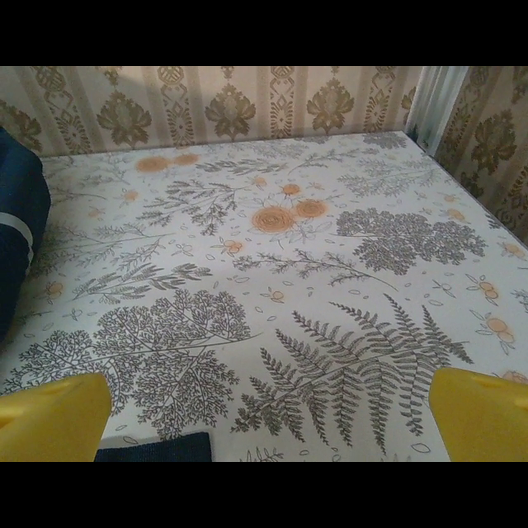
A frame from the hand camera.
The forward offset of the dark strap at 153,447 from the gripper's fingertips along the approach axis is 4cm.
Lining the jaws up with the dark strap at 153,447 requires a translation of 6cm to the left and 9cm down.
